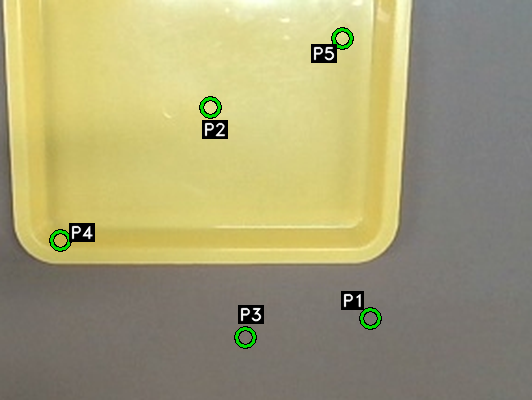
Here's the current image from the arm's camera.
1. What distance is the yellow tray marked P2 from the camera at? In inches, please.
24.9
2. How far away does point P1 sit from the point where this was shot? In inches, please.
27.2
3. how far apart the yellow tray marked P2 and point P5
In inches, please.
5.1
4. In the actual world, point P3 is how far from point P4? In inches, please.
7.6
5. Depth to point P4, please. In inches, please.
24.8
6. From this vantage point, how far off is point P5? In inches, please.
24.7
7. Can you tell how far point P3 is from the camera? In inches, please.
26.9
